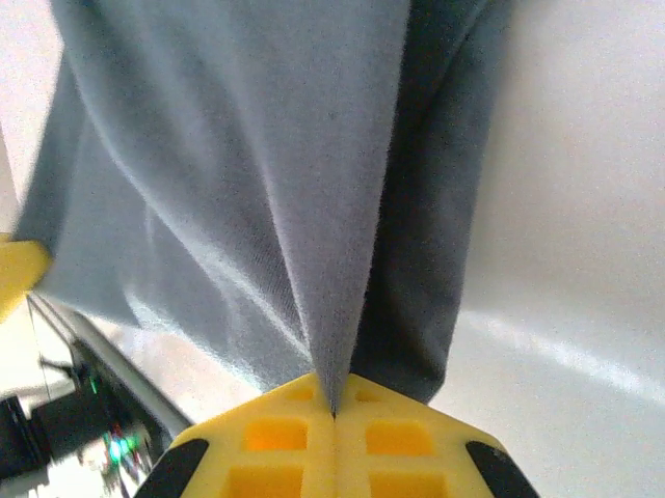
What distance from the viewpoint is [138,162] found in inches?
6.79

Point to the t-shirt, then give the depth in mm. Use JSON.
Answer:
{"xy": [238, 156], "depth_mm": 147}

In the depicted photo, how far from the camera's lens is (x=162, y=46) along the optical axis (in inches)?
6.65

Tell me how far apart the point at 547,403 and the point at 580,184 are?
64 mm

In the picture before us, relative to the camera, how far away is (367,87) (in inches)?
3.91

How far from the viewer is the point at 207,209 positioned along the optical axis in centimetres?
15.2

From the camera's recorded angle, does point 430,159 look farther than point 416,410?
Yes

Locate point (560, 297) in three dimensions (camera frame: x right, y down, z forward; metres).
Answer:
(0.062, 0.013, 0.109)

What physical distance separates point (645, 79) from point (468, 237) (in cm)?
5.4

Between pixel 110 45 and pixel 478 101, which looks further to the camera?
pixel 110 45

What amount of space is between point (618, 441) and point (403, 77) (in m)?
0.12

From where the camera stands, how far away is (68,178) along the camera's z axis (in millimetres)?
219

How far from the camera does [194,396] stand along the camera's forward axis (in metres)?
0.29

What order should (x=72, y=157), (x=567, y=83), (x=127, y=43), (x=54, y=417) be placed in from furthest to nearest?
1. (x=54, y=417)
2. (x=72, y=157)
3. (x=127, y=43)
4. (x=567, y=83)

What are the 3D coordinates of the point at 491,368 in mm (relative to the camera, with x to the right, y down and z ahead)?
(51, 38, 127)

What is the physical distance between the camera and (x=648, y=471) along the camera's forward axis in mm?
105

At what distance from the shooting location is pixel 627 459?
4.22 inches
